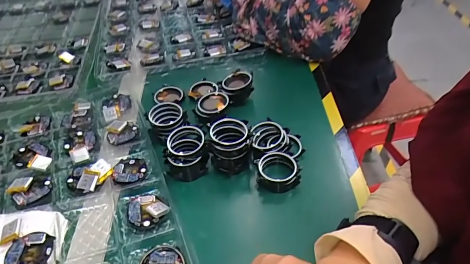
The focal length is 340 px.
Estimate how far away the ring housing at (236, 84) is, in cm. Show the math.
Endpoints: (221, 84), (252, 84)
Actual size ≈ 4.9 cm
Size in pixels = 252 - 221 = 31 px
Distance from the camera = focal length × actual size / size in pixels = 340 × 4.9 / 31 = 53.7 cm
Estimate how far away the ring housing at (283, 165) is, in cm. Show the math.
Endpoints: (257, 169), (301, 169)
Actual size ≈ 5.4 cm
Size in pixels = 301 - 257 = 44 px
Distance from the camera = focal length × actual size / size in pixels = 340 × 5.4 / 44 = 41.7 cm
